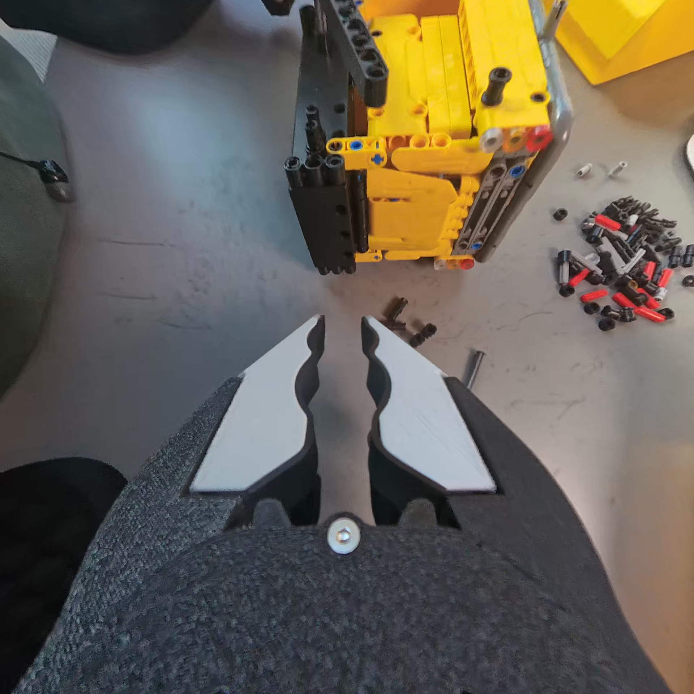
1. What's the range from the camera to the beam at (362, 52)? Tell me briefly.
3.5 inches or so.
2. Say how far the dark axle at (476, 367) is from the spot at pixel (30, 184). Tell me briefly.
11.6 inches
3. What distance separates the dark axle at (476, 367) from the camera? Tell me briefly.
6.8 inches.
